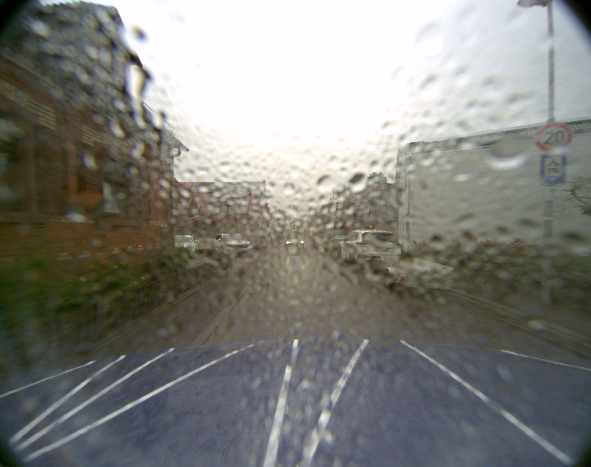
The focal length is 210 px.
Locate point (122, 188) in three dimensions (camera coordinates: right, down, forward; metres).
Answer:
(-4.77, -1.29, 5.69)

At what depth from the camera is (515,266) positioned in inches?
212

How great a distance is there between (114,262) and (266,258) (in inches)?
335

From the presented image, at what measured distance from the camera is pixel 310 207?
243ft

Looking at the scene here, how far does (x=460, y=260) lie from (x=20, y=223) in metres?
10.8

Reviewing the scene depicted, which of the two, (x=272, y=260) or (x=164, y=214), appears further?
(x=272, y=260)

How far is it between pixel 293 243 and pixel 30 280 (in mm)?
17620

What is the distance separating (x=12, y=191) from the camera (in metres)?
3.37

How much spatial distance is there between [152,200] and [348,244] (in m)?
7.86

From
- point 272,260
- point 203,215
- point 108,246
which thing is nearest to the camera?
point 108,246

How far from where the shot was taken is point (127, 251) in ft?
18.1

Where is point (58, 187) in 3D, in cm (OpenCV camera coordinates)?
(-443, -89, 386)

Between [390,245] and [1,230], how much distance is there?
362 inches

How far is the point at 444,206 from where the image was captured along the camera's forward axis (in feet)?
33.1

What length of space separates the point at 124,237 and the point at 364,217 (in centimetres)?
2343

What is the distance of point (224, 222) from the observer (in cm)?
2304

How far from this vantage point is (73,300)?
115 inches

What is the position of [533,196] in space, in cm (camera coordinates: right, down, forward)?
(1011, -167, 887)

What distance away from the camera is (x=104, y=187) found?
520 centimetres

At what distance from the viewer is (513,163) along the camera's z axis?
9.06 m

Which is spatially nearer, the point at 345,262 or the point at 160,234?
the point at 160,234

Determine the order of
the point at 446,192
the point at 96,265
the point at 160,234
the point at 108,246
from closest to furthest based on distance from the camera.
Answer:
the point at 96,265 → the point at 108,246 → the point at 160,234 → the point at 446,192

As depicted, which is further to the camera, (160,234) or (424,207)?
(424,207)
